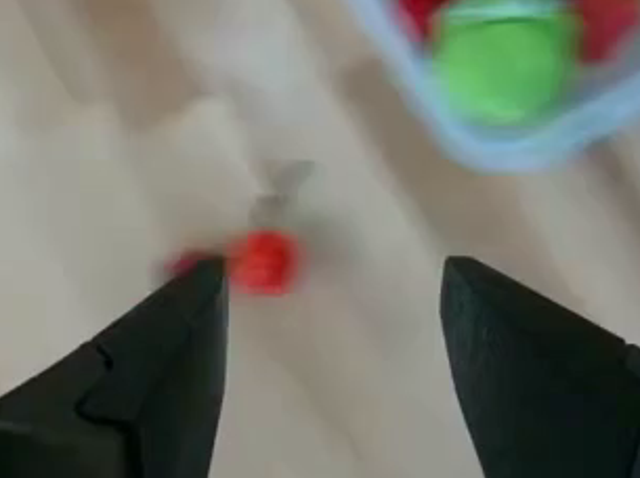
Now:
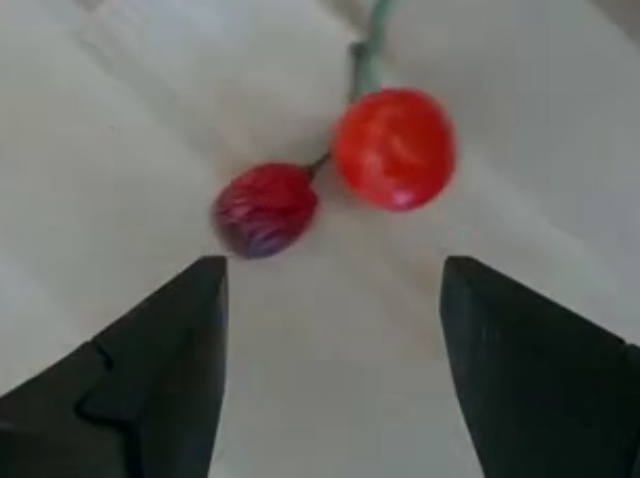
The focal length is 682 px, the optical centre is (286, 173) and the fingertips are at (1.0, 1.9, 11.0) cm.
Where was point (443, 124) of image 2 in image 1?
[289, 256]
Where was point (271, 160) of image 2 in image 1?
[199, 247]
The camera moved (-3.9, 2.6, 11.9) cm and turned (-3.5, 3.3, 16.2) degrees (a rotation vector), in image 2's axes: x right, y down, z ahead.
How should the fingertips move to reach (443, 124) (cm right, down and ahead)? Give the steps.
In image 1: (289, 256)
Lens distortion: small
With the camera's turn undone = (289, 256) rotated by (3.5, -3.3, -16.2) degrees = (267, 216)
Disparity in x = 267 - 443 = -176 px
Pixels from centre = 267 - 286 = -19 px
Depth = (focal length · move right - pixels from centre · move ahead) / disparity = (682 · (-3.9) - (-19) · 11.9) / (-176) = (-2659.8 - (-226.1)) / (-176) = -2433.7 / (-176) = 13.8 cm
Right of the camera = (x - centre x) · depth / focal length = (443 - 286) · 13.8 / 682 = 3.2 cm
Down from the camera = (y - centre y) · depth / focal length = (124 - 173) · 13.8 / 682 = -1.0 cm
From the fingertips = (right, down, depth) - fingertips = (3.2, -1.0, 13.8) - (1.0, 1.9, 11.0) = (2.2, -2.9, 2.8) cm
Would closing now pinch that exact spot? no
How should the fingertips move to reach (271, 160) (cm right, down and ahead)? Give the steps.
In image 1: (199, 247)
Lens distortion: small
With the camera's turn undone = (199, 247) rotated by (3.5, -3.3, -16.2) degrees = (178, 233)
Disparity in x = 178 - 271 = -93 px
Pixels from centre = 178 - 286 = -108 px
Depth = (focal length · move right - pixels from centre · move ahead) / disparity = (682 · (-3.9) - (-108) · 11.9) / (-93) = (-2659.8 - (-1285.2)) / (-93) = -1374.6 / (-93) = 14.8 cm
Right of the camera = (x - centre x) · depth / focal length = (271 - 286) · 14.8 / 682 = -0.3 cm
Down from the camera = (y - centre y) · depth / focal length = (160 - 173) · 14.8 / 682 = -0.3 cm
From the fingertips = (right, down, depth) - fingertips = (-0.3, -0.3, 14.8) - (1.0, 1.9, 11.0) = (-1.3, -2.2, 3.8) cm
Would closing now pinch that exact spot? no
